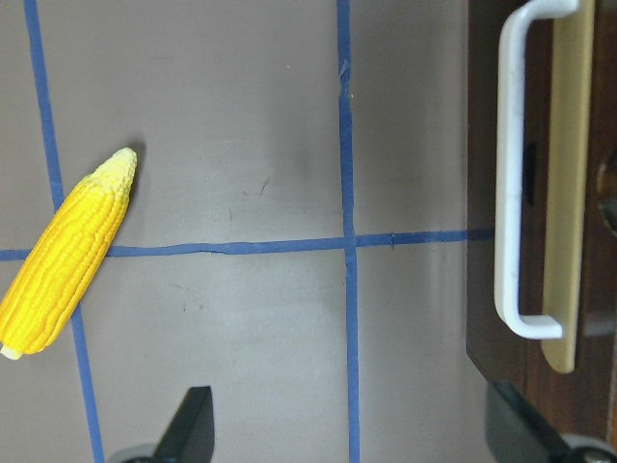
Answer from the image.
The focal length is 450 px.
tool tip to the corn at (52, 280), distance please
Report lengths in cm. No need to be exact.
28
